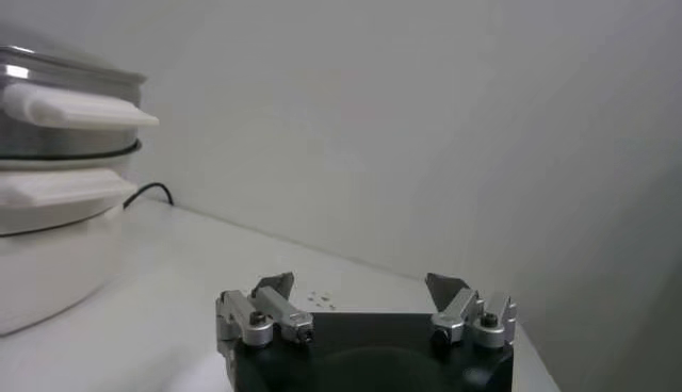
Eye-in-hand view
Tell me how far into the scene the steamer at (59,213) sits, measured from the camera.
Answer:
26.3 cm
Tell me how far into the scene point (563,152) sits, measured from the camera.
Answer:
53.2 cm
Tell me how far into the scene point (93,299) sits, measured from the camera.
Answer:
32.5 cm
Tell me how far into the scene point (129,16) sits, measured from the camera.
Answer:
61.4 cm
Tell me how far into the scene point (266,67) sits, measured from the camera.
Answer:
59.0 cm
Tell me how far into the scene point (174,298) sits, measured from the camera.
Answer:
35.5 cm
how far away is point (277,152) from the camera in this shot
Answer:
60.3 cm
